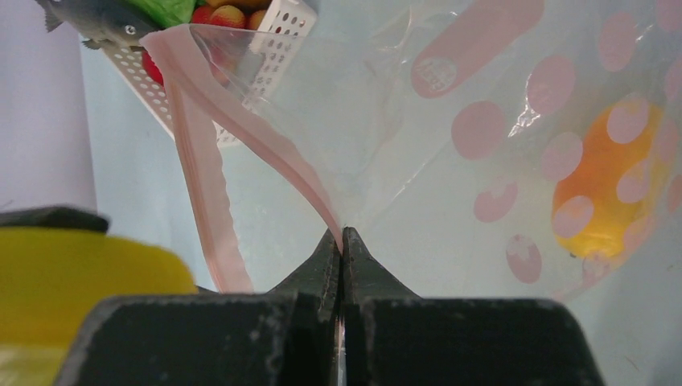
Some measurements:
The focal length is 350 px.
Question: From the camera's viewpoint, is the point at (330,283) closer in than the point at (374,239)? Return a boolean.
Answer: true

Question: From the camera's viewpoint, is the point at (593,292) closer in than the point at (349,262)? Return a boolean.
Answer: false

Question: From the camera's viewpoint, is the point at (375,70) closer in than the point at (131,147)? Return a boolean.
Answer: true

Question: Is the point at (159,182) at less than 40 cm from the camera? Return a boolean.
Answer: false

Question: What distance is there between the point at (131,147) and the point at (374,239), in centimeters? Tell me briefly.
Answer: 44.7 cm

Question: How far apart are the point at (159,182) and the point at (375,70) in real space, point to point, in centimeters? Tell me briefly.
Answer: About 39.5 cm apart.

